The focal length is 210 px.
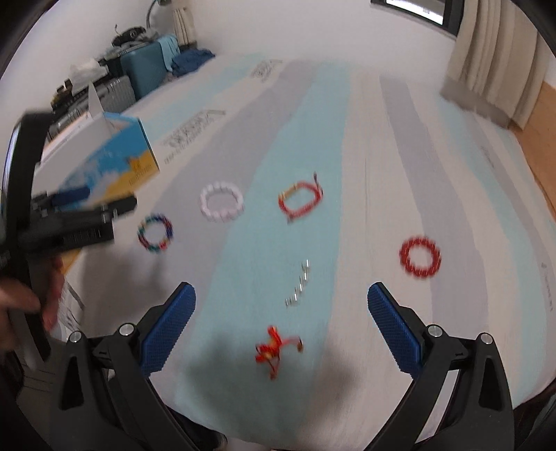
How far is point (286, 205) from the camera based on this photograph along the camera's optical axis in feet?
1.038

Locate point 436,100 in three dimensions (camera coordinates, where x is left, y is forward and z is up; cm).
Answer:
(-76.1, 72.4, 63.0)

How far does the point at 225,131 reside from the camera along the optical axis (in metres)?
0.458

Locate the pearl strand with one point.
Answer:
[299,284]

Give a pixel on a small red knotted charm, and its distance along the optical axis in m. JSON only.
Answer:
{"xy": [274, 349], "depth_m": 0.201}

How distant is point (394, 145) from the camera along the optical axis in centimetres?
47.0

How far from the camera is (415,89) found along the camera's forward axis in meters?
0.755

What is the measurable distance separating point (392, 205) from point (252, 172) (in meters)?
0.250

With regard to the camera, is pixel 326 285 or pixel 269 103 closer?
pixel 326 285

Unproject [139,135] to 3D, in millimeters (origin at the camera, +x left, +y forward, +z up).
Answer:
(244, 278, 153)

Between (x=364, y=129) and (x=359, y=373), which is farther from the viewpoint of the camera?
(x=364, y=129)

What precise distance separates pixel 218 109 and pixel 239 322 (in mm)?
577

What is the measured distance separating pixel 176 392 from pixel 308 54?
1314 millimetres

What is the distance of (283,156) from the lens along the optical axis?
1.301 feet

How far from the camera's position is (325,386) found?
0.586ft

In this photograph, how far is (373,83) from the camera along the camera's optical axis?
74.0cm

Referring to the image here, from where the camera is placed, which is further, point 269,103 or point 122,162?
point 269,103

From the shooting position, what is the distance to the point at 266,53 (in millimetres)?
885

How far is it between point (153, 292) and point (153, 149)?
35.2cm
